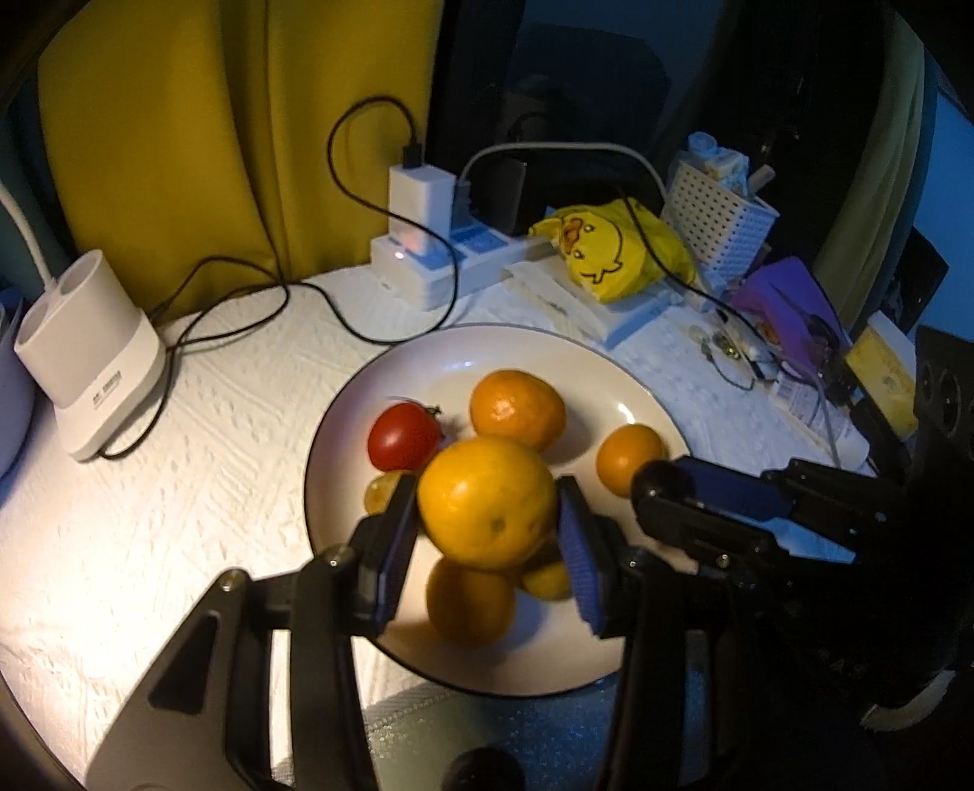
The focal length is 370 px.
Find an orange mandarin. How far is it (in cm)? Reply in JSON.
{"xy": [516, 409], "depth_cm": 15.2}
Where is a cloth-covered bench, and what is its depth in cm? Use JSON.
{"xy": [213, 426], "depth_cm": 16.3}
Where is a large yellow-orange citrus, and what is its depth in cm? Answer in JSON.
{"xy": [488, 501], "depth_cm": 9.7}
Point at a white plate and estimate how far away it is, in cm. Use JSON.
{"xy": [365, 395], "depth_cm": 16.4}
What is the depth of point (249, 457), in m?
0.158
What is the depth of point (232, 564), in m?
0.124
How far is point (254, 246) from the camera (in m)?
0.218
